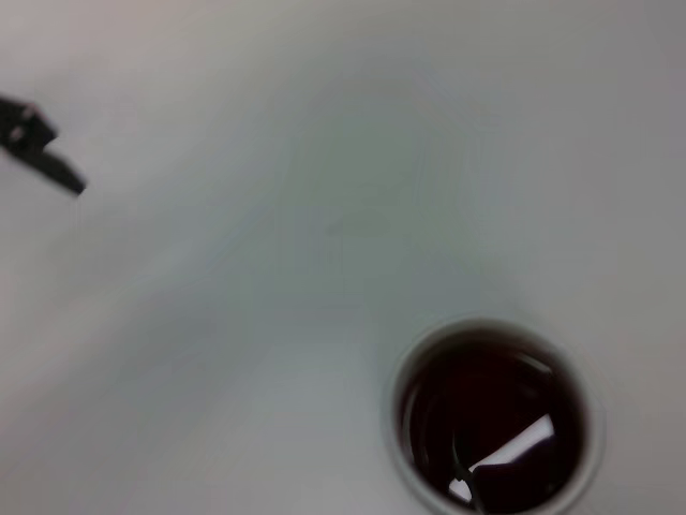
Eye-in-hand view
**Question:** Give the depth of the surface at 659,131 relative to the camera. Use cm. Just the number.
**Answer:** 35.6

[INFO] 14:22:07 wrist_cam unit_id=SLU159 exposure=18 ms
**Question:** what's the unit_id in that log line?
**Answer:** SLU159

**Question:** Hey, which is nearer the camera, the surface at 106,130 or the surface at 462,294?
**Answer:** surface at 462,294

**Question:** How far is the dark liquid @ 492,420 from where the picture was taken in cm? Just the number.
**Answer:** 27.3

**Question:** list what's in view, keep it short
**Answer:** round container of dark liquid, pale surface, black part at left edge

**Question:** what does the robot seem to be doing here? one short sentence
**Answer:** It looks like the gripper is moving above a container of dark liquid, but the exact task isn't clear.

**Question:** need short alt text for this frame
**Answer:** Blurry overhead view of a dark drink on a pale surface

